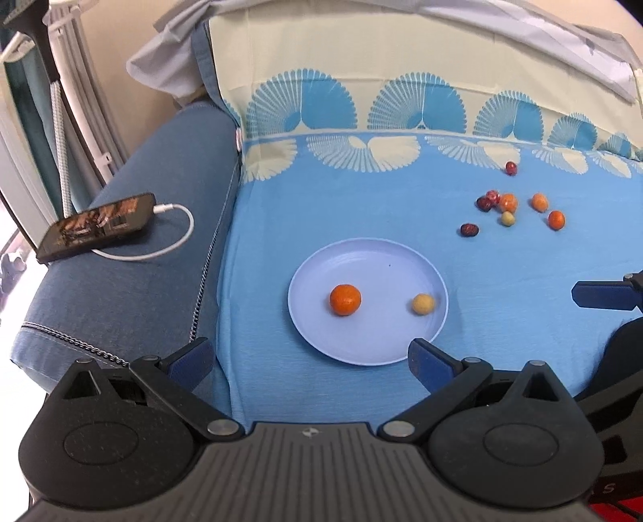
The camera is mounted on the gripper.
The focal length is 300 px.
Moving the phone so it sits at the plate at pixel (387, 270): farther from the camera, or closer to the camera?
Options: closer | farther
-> farther
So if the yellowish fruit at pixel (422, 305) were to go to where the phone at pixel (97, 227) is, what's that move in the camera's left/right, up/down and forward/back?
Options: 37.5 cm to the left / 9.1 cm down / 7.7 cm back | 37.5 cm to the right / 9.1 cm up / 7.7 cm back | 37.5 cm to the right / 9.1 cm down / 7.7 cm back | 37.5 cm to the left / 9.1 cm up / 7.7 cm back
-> 37.5 cm to the left / 9.1 cm up / 7.7 cm back
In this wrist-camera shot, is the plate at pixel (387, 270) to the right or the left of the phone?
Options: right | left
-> right
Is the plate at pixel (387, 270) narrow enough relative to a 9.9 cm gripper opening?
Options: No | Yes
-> No
